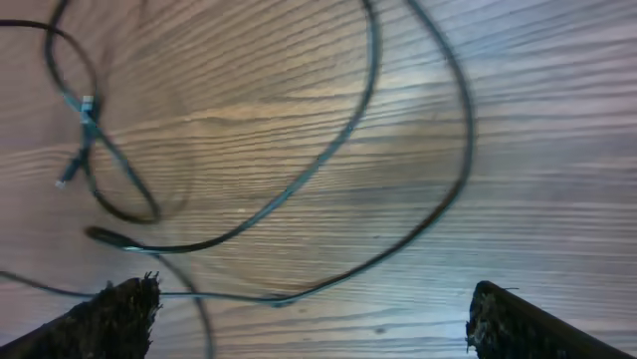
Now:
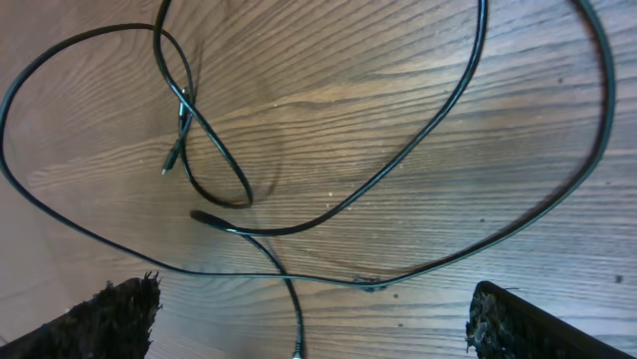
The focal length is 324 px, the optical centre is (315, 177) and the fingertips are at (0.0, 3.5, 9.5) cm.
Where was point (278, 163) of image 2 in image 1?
[190, 178]
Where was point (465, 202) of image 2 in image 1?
[362, 220]
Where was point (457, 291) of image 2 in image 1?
[357, 304]
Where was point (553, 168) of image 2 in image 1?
[432, 190]
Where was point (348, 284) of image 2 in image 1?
[257, 301]
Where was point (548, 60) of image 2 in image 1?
[427, 96]
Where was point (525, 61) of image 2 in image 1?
[409, 96]
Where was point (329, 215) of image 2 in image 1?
[236, 232]
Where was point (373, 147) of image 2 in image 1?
[281, 165]
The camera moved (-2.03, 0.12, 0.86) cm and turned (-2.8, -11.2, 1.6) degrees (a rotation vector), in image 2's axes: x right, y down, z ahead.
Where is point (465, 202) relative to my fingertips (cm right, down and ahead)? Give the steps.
Match in image 1: (362, 220)
Lens distortion: small
Corrected for the turn = (362, 220) rotated by (2.8, 11.2, -1.6) degrees = (430, 203)
Shift in x = 430 - 465 = -35 px
Pixels from centre = 430 - 315 = 115 px
Depth = (focal length * move right - pixels from centre * move ahead) / shift = (324 * (-2.03) - 115 * 0.86) / (-35) = (-657.72 - 98.9) / (-35) = -756.62 / (-35) = 21.6 cm
Right of the camera = (x - centre x) * depth / focal length = (465 - 315) * 21.6 / 324 = 10.0 cm
Down from the camera = (y - centre y) * depth / focal length = (202 - 177) * 21.6 / 324 = 1.7 cm
Offset = (right, down, depth) - fingertips = (10.0, 1.7, 21.6) - (0.0, 3.5, 9.5) = (10.0, -1.8, 12.1) cm
If I closed now, would that point be between the fingertips? no
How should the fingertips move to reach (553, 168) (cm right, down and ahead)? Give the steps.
Match in image 1: (432, 190)
Lens distortion: small
Corrected for the turn = (432, 190) rotated by (2.8, 11.2, -1.6) degrees = (510, 170)
Shift in x = 510 - 553 = -43 px
Pixels from centre = 510 - 315 = 195 px
Depth = (focal length * move right - pixels from centre * move ahead) / shift = (324 * (-2.03) - 195 * 0.86) / (-43) = (-657.72 - 167.7) / (-43) = -825.42 / (-43) = 19.2 cm
Right of the camera ≈ 14.3 cm
Down from the camera ≈ -0.6 cm
Offset = (right, down, depth) - fingertips = (14.3, -0.6, 19.2) - (0.0, 3.5, 9.5) = (14.3, -4.1, 9.7) cm
If I closed now, would that point be between the fingertips? no
